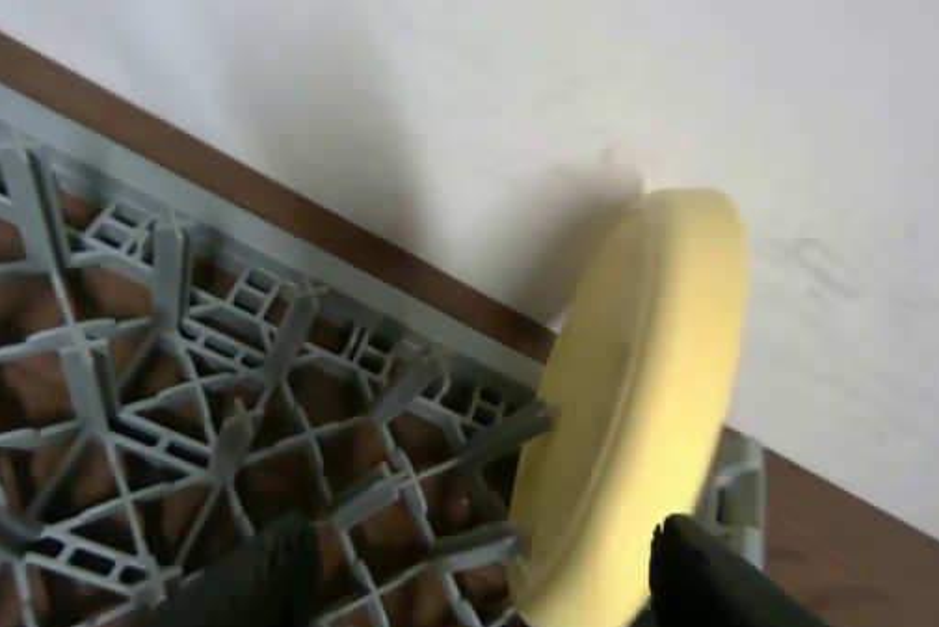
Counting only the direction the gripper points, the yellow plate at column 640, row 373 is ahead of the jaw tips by 8 cm.
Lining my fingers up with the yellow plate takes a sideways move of 5 cm right.
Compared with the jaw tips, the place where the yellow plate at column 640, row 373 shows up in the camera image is higher.
